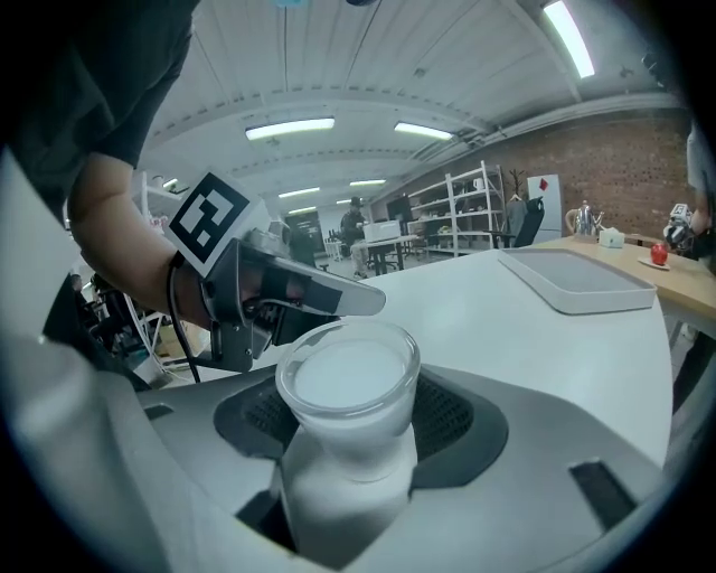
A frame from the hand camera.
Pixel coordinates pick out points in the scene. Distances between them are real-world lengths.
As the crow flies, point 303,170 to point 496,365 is 496.5 cm.
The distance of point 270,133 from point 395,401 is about 281.0 cm.
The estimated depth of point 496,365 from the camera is 13.7 cm.
